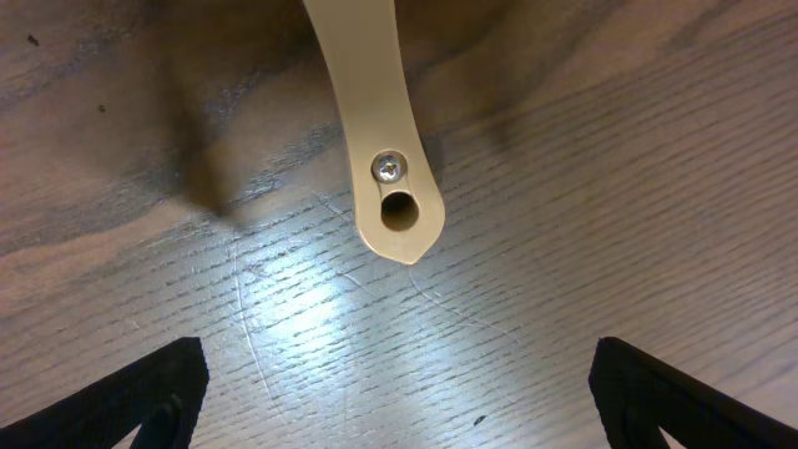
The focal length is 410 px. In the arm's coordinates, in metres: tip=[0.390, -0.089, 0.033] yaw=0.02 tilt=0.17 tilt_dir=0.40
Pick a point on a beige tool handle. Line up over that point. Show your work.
Beige tool handle: at (400, 212)
Going straight down, the gripper lands at: (374, 280)
Error right in the picture ≈ 0.007 m
Error up in the picture ≈ 0.029 m
Picture right, in the arm's axes = (cos(yaw), sin(yaw)) = (cos(0.02), sin(0.02)) = (1.000, 0.020)
Picture up, in the arm's axes = (-sin(yaw), cos(yaw)) = (-0.020, 1.000)
Move = error right * picture right + error up * picture up = 0.007 * (1.000, 0.020) + 0.029 * (-0.020, 1.000) = (0.006, 0.029) m
New position = tip + move = (0.390, -0.089) + (0.006, 0.029) = (0.396, -0.060) m
Distance to move = sqrt(0.006^2 + 0.029^2) = 0.030 m
Already lined up (within 0.02 m)? 0.030 >= 0.02, so no
